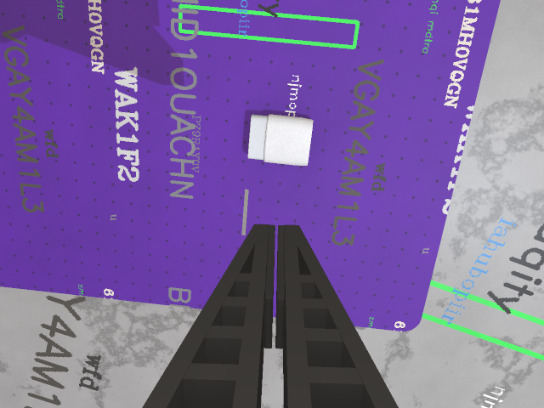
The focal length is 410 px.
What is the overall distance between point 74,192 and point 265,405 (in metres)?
0.196

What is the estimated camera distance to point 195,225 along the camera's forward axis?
9.86 inches

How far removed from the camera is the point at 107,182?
0.803ft

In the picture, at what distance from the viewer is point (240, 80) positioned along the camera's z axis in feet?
0.725

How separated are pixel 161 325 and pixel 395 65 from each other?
21.7 centimetres

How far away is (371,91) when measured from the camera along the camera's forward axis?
21.9 cm

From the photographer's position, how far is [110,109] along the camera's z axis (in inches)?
9.06

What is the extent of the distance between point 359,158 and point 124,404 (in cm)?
24.6

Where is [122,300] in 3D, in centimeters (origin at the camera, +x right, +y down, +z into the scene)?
(-9.9, 6.4, 27.4)

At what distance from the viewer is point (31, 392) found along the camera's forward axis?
30.5 centimetres

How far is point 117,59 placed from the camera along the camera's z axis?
8.71 inches

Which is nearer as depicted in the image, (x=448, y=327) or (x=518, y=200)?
(x=518, y=200)

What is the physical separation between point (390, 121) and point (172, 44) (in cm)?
12.4

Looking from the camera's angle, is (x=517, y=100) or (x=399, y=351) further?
(x=399, y=351)

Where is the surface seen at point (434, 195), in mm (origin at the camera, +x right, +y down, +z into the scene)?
(93, -5, 235)

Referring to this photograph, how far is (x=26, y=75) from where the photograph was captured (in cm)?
22.7

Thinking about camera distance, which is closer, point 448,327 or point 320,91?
point 320,91
